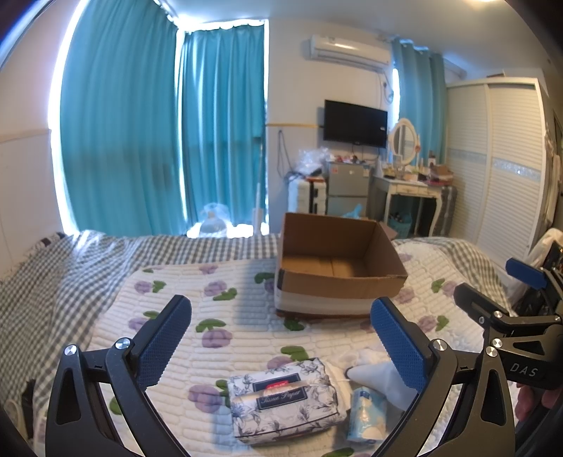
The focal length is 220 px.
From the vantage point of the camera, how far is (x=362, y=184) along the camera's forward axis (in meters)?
1.830

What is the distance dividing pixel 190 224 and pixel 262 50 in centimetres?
205.8

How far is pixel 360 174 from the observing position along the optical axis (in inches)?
70.61

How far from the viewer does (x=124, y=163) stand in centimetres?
108.6

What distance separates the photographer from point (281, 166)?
208.6cm

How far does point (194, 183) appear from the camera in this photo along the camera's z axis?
2113mm

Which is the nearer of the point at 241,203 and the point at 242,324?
the point at 242,324

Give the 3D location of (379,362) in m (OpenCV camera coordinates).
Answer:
(0.132, 0.167, 0.231)

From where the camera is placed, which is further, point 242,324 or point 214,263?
point 214,263

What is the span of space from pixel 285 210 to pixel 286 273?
1975mm

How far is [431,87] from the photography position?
5.318 feet

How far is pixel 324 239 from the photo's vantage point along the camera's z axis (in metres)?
0.481

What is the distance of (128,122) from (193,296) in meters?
1.382

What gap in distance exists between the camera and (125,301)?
0.329 m

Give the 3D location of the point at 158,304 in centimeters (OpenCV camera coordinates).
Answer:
(-22.9, 12.7, 35.1)

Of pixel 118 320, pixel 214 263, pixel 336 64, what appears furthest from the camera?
pixel 336 64

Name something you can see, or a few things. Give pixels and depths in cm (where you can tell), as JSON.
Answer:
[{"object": "grey checked sheet", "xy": [70, 267]}, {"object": "floral tissue pack", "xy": [285, 401], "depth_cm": 17.2}, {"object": "small blue tissue packet", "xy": [366, 415]}]

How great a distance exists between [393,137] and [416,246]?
1.962 metres
